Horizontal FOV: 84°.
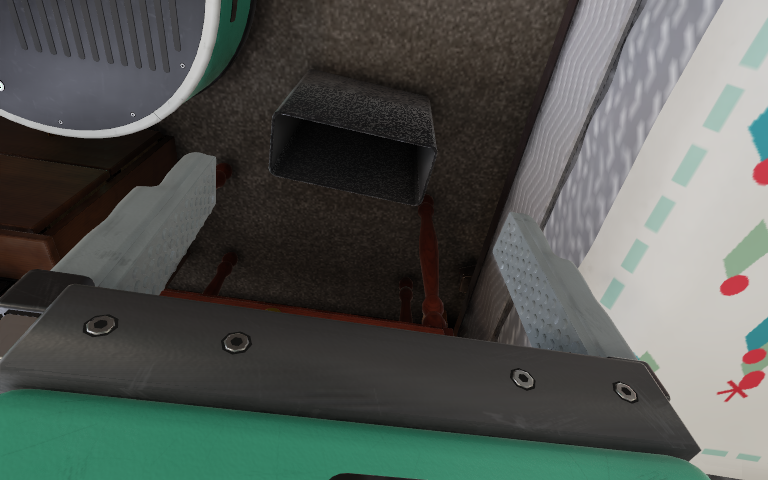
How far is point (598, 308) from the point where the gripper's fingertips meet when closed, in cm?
8.7

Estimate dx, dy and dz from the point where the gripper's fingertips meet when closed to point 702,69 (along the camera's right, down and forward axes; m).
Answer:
(0.258, -0.121, 0.170)

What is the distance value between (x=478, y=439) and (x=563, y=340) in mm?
63

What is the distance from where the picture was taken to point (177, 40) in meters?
0.651

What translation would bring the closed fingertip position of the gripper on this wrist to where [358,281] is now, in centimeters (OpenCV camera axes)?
(-6.9, 13.6, 110.1)

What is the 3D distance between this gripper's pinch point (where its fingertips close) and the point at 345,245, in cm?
103.3

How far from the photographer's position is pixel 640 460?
0.222 feet

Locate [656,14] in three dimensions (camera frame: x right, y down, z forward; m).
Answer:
(0.274, -0.226, 0.427)

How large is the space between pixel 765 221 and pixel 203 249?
1.208 m

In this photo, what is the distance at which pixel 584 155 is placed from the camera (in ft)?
1.756

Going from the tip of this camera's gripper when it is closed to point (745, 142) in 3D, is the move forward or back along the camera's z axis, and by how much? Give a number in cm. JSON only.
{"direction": "forward", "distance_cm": 15.3}

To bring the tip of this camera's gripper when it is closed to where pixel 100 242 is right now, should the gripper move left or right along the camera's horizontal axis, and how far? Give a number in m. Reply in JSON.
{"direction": "left", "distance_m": 0.060}

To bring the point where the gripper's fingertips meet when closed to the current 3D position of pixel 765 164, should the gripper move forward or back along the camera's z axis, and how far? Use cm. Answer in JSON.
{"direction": "forward", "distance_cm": 15.5}

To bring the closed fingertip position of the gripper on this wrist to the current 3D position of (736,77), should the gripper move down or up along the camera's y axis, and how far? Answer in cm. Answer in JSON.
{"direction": "up", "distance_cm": 10.6}

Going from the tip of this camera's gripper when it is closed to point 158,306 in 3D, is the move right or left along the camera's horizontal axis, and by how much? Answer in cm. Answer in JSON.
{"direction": "left", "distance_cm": 3.1}

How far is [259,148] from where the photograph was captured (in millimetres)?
1037

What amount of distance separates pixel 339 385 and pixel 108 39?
793 mm

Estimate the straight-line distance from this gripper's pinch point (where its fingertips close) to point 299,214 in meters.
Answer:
1.002

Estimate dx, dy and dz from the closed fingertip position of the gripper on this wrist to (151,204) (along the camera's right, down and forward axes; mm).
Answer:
(-57, 3, -48)

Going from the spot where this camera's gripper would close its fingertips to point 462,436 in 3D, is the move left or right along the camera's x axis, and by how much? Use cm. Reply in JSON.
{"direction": "right", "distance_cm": 1.9}
